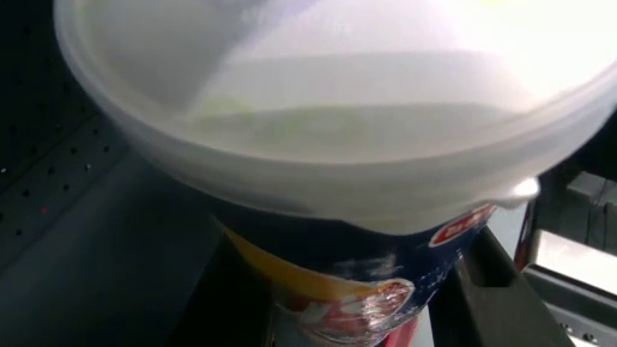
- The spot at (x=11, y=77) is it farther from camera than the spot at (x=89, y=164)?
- no
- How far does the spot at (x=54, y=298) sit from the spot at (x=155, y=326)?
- 83 millimeters
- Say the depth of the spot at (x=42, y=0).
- 280 millimeters
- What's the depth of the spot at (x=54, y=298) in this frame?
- 298 millimeters
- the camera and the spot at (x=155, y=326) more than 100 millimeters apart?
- yes
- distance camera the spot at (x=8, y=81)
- 278 millimeters
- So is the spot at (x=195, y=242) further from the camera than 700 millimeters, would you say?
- no
